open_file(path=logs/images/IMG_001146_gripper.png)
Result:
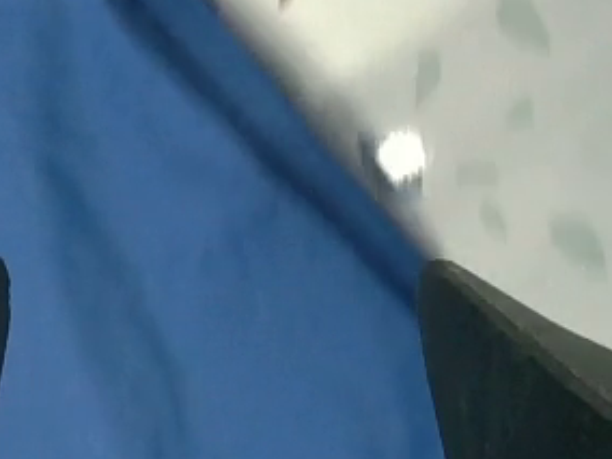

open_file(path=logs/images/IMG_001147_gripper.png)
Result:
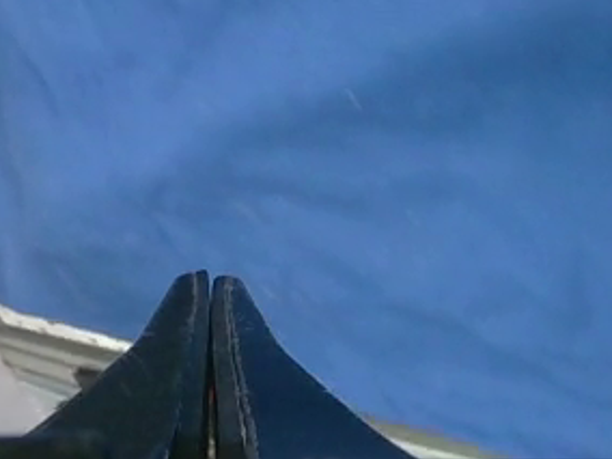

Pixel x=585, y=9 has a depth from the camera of 23 centimetres.
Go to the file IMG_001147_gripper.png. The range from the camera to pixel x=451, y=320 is 36 centimetres.
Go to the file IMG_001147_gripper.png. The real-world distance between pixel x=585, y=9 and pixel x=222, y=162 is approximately 19 centimetres.
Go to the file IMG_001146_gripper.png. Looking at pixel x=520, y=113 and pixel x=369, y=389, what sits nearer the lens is pixel x=520, y=113.
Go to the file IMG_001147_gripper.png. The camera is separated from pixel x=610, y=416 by 33 centimetres.
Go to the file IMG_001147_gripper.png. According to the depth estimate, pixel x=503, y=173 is 29 centimetres from the camera.
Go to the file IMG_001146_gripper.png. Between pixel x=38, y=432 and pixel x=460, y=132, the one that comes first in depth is pixel x=460, y=132.
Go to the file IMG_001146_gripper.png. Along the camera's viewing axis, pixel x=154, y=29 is 26 centimetres out.
